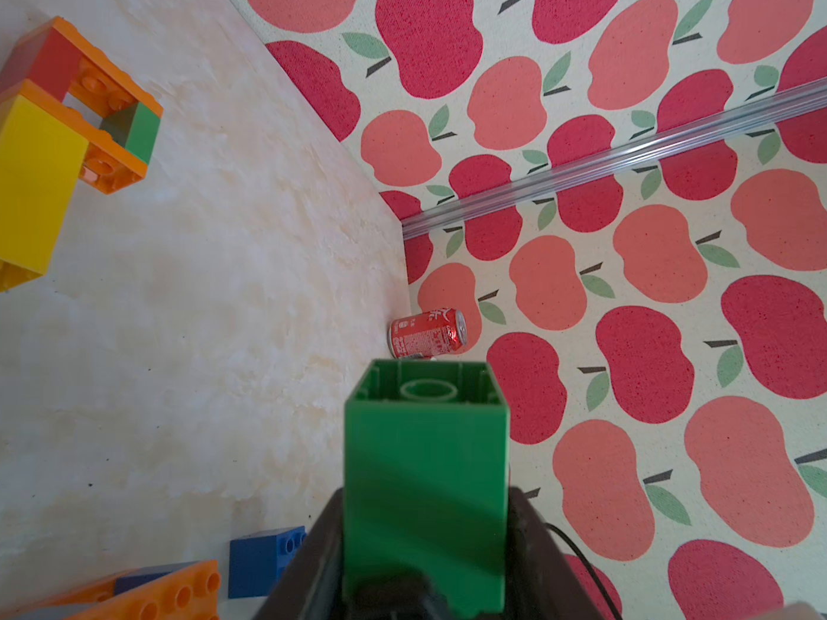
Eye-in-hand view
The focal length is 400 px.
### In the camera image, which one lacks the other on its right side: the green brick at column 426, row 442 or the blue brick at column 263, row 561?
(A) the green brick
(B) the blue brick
A

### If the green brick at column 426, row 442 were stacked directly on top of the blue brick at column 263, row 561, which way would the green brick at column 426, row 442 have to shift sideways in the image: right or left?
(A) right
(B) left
B

